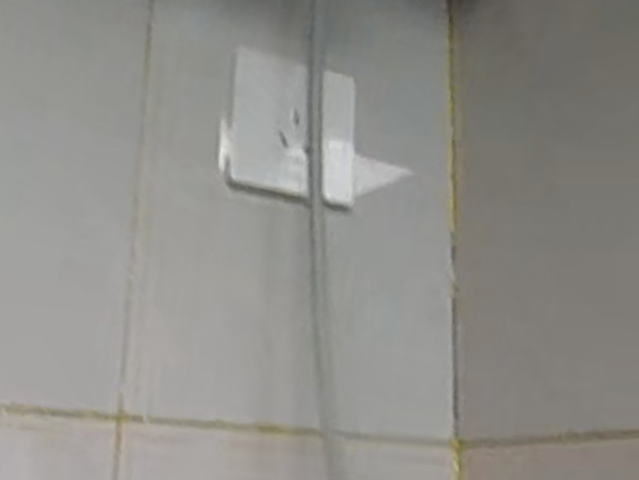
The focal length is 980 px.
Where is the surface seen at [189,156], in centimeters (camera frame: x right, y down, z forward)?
(-7.4, -4.8, 55.6)

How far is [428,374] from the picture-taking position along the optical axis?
2.009 ft

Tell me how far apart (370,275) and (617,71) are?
0.199 meters

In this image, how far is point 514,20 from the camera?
647 mm

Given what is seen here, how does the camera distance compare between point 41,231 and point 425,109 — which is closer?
point 41,231

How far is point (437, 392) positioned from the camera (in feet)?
2.006

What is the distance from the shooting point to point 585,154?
0.626 metres

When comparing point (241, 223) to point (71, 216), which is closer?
point (71, 216)

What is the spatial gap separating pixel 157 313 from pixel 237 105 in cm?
13.4

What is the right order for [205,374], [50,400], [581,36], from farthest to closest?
[581,36]
[205,374]
[50,400]

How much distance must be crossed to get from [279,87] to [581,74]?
0.197 metres

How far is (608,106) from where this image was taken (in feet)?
2.034

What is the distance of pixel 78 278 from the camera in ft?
1.654

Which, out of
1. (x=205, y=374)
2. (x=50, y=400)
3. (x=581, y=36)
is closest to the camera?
(x=50, y=400)

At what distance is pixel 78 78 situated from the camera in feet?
1.723

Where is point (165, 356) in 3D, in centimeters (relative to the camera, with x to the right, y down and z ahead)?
(-8.2, 6.2, 51.6)

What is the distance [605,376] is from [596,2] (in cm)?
23.2

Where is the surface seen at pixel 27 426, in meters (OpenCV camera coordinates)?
(-0.141, 0.090, 0.467)

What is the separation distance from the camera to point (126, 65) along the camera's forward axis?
53.9 centimetres

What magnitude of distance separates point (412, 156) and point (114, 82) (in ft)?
0.651

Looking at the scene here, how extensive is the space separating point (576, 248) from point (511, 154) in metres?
0.076

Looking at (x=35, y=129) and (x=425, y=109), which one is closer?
(x=35, y=129)

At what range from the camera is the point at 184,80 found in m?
0.561
